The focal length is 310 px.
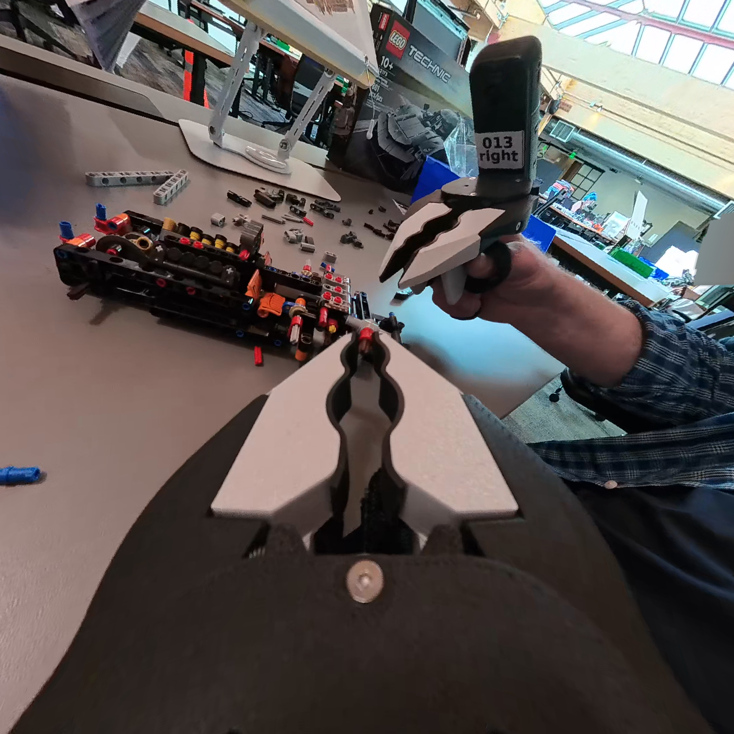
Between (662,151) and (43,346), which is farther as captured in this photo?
(662,151)

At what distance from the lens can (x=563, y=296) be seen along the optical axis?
29.0 centimetres

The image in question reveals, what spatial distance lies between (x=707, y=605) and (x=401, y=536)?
0.164 m

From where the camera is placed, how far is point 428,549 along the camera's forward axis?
0.185 feet

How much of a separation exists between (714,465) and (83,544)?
39.0 centimetres

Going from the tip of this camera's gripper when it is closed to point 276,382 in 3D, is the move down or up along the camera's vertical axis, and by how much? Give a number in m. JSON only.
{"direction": "down", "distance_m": 0.026}

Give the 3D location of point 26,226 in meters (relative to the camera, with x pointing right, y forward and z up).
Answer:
(-0.221, 0.200, 0.091)

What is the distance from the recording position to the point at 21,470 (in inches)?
4.44

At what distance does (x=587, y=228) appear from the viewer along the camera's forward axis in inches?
186.16

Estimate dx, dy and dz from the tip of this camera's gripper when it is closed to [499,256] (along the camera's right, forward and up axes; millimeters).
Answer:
(99, 78, 67)

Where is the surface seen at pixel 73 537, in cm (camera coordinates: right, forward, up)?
(-10.5, 11.0, -6.1)

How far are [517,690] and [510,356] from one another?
37.6 centimetres

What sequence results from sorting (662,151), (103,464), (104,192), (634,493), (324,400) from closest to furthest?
(324,400) → (103,464) → (634,493) → (104,192) → (662,151)

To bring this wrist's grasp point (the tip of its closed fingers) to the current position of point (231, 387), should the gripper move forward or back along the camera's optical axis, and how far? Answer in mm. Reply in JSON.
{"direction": "forward", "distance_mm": 29}

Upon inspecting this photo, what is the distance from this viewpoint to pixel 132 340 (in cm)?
17.4

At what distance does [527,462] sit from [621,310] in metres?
0.324

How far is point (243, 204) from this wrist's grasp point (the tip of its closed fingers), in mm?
302

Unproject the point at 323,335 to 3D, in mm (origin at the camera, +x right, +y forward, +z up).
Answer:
(-29, 210, 22)

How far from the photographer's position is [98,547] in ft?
0.363

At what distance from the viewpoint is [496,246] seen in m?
0.228

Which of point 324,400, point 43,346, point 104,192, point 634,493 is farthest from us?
point 104,192

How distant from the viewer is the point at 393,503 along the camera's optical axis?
7.4cm

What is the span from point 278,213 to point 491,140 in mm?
250

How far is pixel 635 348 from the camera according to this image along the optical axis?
29.9cm

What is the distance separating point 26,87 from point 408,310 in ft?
1.575

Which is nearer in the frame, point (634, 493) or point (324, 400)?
point (324, 400)

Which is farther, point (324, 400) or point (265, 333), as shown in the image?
point (265, 333)
